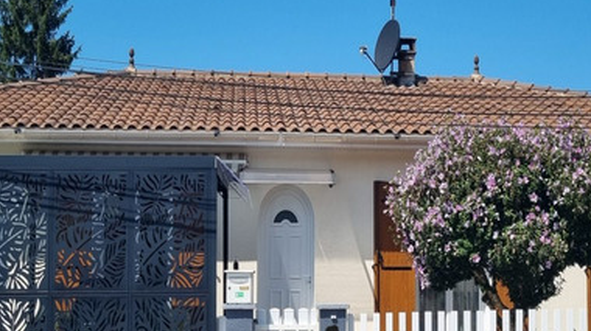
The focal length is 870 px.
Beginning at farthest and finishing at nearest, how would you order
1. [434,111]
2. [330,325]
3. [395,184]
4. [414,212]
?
[434,111] > [395,184] > [414,212] > [330,325]

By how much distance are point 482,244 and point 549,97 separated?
252 inches

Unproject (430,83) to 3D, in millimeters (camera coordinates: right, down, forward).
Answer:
(2396, -1468, 15368)

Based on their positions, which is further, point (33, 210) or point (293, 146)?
point (293, 146)

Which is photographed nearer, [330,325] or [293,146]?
[330,325]

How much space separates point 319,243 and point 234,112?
2.26 meters

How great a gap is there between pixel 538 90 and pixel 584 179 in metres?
6.57

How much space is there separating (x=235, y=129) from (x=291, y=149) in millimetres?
891

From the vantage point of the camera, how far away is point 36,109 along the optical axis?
39.4 feet

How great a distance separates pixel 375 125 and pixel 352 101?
200 cm

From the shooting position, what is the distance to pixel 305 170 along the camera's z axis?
11.6m

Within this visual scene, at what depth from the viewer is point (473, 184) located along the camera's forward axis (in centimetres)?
859

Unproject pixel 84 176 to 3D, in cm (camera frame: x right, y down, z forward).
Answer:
(-185, 9, 775)

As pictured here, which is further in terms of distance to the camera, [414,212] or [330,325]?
[414,212]

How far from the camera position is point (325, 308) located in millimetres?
7440

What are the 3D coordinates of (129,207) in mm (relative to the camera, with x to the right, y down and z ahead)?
(-1449, 367, 7703)

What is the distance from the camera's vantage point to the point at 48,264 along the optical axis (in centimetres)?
760

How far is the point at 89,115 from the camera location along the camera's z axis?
463 inches

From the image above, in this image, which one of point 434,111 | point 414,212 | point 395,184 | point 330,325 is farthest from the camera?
point 434,111

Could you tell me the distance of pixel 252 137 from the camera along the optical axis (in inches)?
446

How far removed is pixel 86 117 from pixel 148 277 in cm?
462

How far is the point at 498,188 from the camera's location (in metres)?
8.39

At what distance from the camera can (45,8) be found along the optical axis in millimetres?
36332
